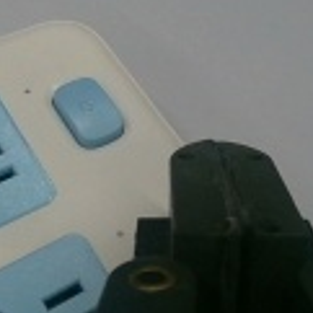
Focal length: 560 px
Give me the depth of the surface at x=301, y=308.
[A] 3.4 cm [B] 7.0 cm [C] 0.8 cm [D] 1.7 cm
B
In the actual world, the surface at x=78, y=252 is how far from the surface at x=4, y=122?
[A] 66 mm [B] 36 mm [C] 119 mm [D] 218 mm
B
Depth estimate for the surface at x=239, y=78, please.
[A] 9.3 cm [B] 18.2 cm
B
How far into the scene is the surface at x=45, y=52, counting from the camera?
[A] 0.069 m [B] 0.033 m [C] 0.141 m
C
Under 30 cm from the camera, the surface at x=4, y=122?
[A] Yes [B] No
A
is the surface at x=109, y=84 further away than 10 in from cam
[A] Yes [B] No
B
